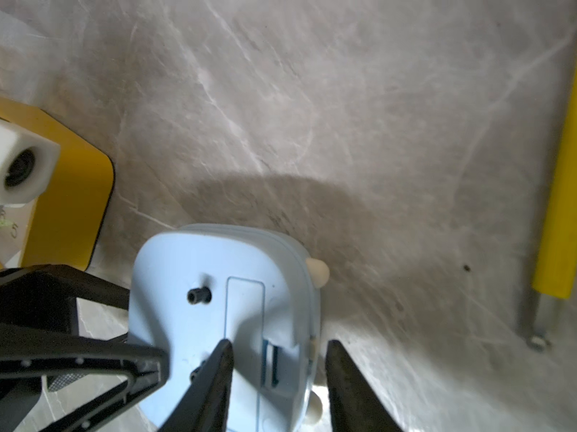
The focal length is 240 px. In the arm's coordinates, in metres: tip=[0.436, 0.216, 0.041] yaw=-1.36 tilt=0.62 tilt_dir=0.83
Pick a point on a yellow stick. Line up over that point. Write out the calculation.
Yellow stick: at (567, 227)
Where the gripper would land: (280, 353)
Error right in the picture ≈ 0.096 m
Error up in the picture ≈ 0.047 m
Picture right, in the arm's axes = (cos(yaw), sin(yaw)) = (cos(-1.36), sin(-1.36)) = (0.209, -0.978)
Picture up, in the arm's axes = (-sin(yaw), cos(yaw)) = (0.978, 0.209)
Move = error right × picture right + error up × picture up = 0.096 × (0.209, -0.978) + 0.047 × (0.978, 0.209) = (0.066, -0.084) m
New position = tip + move = (0.436, 0.216) + (0.066, -0.084) = (0.502, 0.132) m
Distance to move = √(0.066² + (-0.084)²) = 0.107 m
Lined up before moving (within 0.02 m)? 0.107 ≥ 0.02, so no
